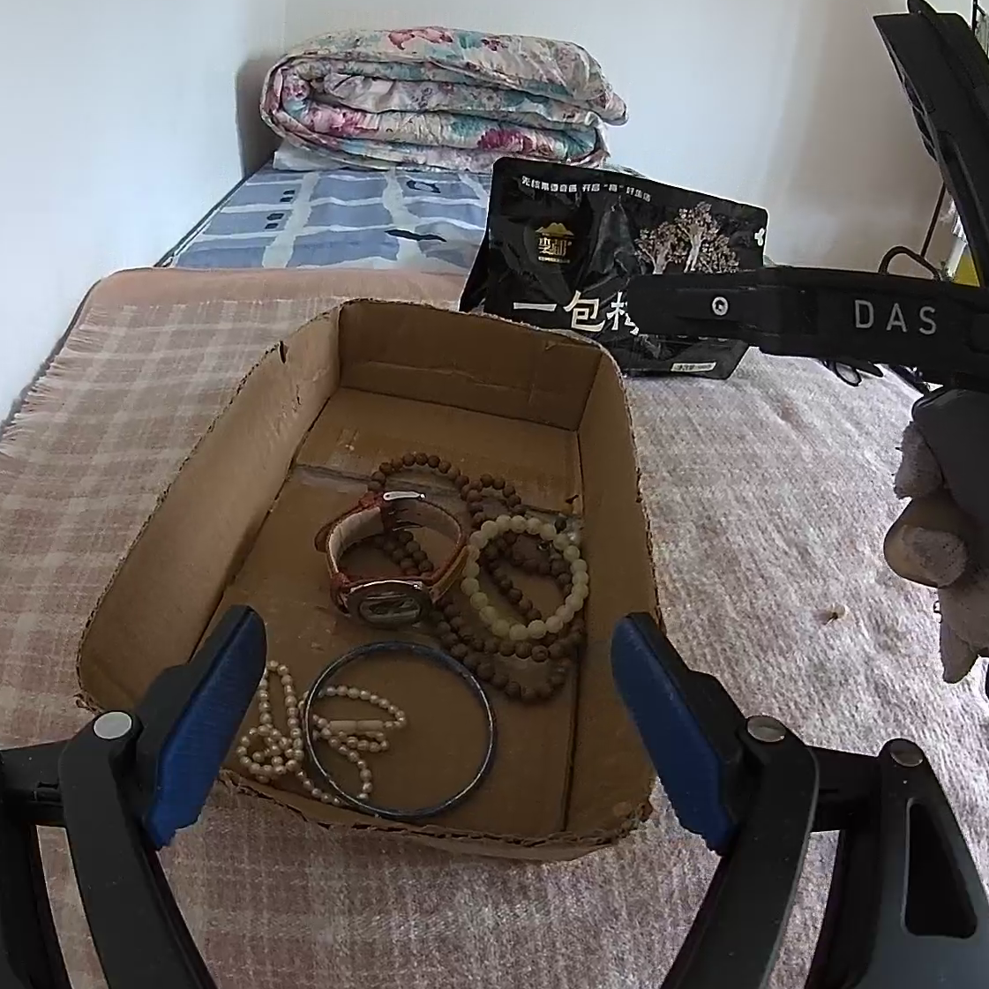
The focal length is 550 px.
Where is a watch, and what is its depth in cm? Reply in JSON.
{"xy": [388, 603], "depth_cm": 20.6}
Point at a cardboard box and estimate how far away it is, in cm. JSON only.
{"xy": [369, 384], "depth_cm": 34.0}
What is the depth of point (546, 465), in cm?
30.3
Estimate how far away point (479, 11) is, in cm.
108.8
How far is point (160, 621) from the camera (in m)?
0.18
